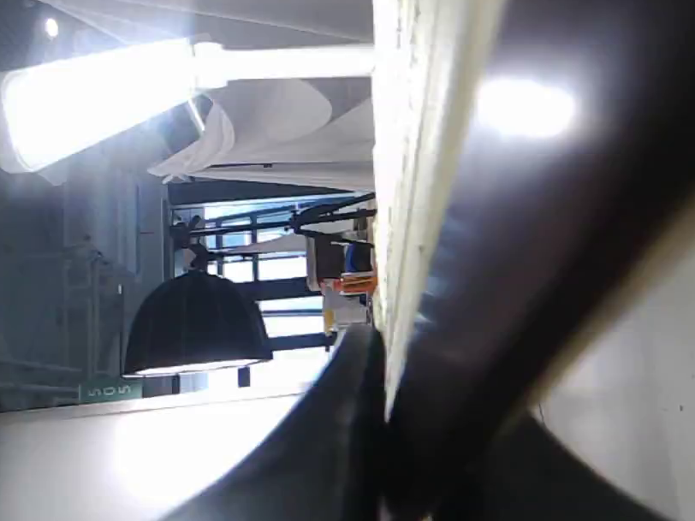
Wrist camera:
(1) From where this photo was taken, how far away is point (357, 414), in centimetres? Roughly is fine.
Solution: 9 cm
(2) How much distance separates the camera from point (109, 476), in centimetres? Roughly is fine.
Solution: 439 cm
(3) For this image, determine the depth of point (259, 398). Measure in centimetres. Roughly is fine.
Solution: 457 cm
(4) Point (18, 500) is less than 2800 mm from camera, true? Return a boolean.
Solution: false
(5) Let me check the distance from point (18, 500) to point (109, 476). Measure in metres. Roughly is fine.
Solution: 0.47 m
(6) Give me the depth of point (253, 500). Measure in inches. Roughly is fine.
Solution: 3 in
